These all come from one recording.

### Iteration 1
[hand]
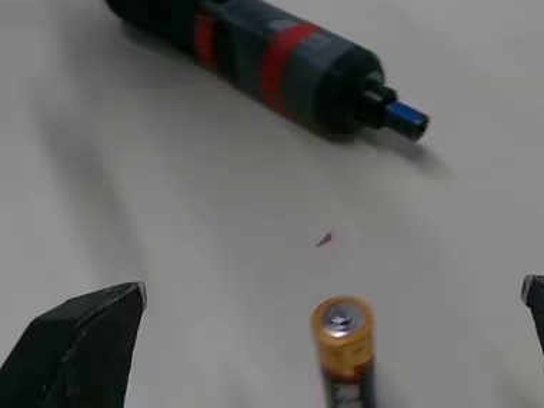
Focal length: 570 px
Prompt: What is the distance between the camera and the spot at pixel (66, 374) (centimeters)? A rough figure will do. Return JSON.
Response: {"result_cm": 7}


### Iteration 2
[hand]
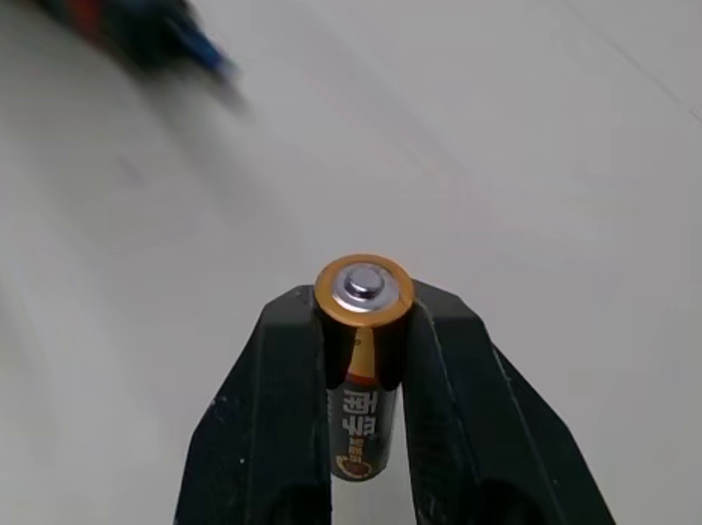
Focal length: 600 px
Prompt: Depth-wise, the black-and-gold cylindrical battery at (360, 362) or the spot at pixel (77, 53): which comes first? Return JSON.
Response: {"result": "black-and-gold cylindrical battery at (360, 362)"}

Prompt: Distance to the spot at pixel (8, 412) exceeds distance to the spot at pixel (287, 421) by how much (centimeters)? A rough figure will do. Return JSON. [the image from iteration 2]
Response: {"result_cm": 9}

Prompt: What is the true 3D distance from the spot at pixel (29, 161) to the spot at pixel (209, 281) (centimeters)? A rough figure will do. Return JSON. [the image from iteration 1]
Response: {"result_cm": 10}

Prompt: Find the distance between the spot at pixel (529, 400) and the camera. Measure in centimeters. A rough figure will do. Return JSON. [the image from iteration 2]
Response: {"result_cm": 7}

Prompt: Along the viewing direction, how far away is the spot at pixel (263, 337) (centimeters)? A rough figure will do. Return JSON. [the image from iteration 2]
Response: {"result_cm": 8}

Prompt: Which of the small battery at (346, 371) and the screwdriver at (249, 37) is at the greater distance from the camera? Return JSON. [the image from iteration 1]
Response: {"result": "screwdriver"}

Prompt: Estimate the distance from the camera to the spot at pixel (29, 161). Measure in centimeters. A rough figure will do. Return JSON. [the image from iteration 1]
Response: {"result_cm": 23}

